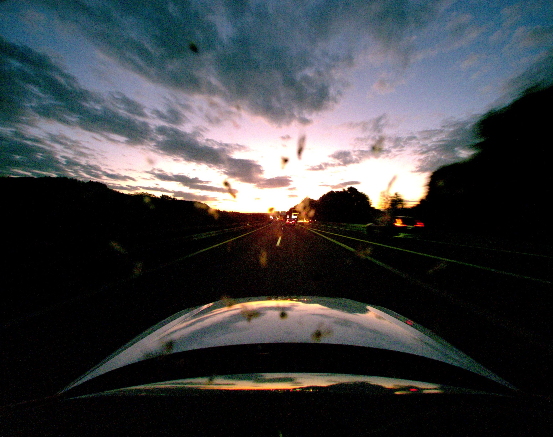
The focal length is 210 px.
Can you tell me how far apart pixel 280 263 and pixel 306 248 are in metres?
3.78

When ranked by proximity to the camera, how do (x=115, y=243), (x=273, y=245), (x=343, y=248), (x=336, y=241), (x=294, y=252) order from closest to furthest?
1. (x=115, y=243)
2. (x=294, y=252)
3. (x=343, y=248)
4. (x=273, y=245)
5. (x=336, y=241)

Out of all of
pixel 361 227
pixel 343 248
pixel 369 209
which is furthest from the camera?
pixel 369 209

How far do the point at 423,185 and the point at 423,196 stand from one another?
1.31 metres

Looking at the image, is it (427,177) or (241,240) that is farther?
(427,177)

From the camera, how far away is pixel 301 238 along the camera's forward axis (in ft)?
50.1

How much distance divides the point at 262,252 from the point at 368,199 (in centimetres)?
7529

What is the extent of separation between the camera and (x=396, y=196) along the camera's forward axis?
35014 millimetres

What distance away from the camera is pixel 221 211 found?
20659 mm

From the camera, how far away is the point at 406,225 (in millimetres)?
12792

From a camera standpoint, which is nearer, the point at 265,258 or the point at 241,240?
the point at 265,258

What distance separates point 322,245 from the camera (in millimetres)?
11284

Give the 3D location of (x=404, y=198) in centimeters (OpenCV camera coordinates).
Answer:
(2096, -312, 3489)

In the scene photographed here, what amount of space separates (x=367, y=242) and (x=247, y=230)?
17063mm

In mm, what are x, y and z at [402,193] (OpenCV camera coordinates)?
(20450, -3852, 34561)

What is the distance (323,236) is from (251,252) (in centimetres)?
882

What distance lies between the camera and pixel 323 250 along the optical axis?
956cm

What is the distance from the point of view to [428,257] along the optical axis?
7.58 metres

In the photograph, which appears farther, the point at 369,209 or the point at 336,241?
the point at 369,209

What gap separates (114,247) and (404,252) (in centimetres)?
1093

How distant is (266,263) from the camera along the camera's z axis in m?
7.11

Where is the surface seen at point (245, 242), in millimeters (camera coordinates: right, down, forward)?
(-2255, 1648, 13499)

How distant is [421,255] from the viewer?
7898mm
